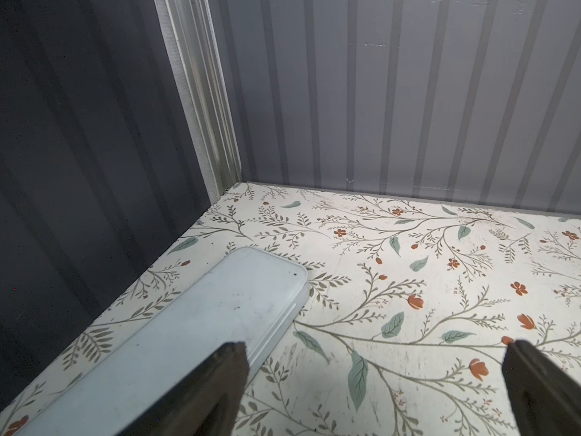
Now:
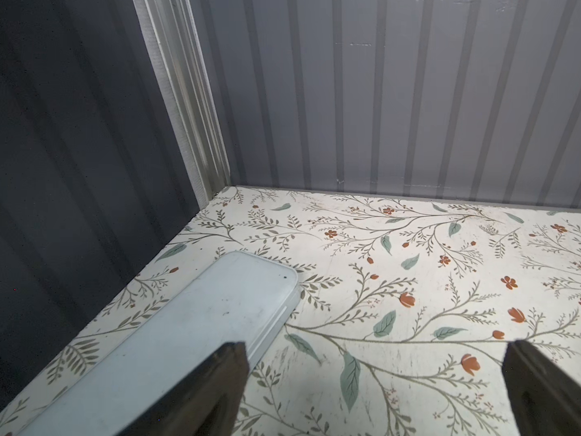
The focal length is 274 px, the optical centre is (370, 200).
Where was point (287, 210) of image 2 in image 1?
[296, 208]
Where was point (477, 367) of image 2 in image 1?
[485, 372]
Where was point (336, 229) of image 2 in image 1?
[345, 228]
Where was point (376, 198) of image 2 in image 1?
[385, 198]
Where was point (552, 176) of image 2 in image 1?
[565, 182]
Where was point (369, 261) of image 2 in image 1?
[378, 261]
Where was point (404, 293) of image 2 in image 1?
[412, 294]
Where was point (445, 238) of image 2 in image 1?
[454, 241]
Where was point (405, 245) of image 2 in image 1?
[414, 247]
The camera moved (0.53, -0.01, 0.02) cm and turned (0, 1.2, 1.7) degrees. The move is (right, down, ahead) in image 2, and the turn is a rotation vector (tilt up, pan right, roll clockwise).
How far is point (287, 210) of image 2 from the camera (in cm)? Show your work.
In image 1: (296, 208)
Lens distortion: small
Corrected for the turn = (296, 208) rotated by (0, -1.2, -1.7) degrees = (290, 210)
Parallax in x = 290 - 287 = 3 px, too small to triangulate
Depth by eye ≈ 38.5 cm
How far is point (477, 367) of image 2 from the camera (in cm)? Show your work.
In image 1: (485, 372)
Lens distortion: small, but non-square pixels can throw off triangulation
Depth by eye ≈ 22.2 cm
